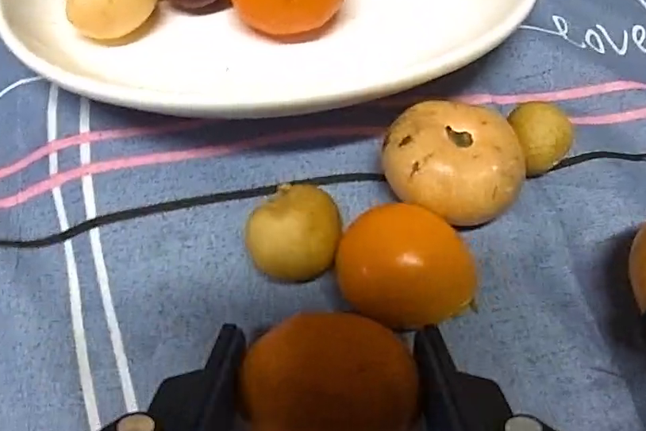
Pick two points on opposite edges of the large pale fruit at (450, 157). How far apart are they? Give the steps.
Physical size ≈ 4.6 cm
Opposite edges: (388, 127), (520, 190)
Size in the image = √((520 - 388)² + (190 - 127)²) = 146 px
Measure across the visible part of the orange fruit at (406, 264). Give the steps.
Physical size ≈ 3.7 cm
Opposite edges: (336, 283), (469, 248)
Size in the image = √((469 - 336)² + (283 - 248)²) = 138 px
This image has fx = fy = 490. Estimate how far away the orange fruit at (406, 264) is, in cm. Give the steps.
Distance = focal length × physical size / size in the image = 490 × 3.7 / 138 = 13.1 cm
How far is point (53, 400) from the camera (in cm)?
12.5
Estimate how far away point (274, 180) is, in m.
0.16
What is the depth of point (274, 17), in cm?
16.6
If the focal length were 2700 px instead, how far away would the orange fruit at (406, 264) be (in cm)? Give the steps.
Distance = focal length × physical size / size in the image = 2700 × 3.7 / 138 = 72.4 cm
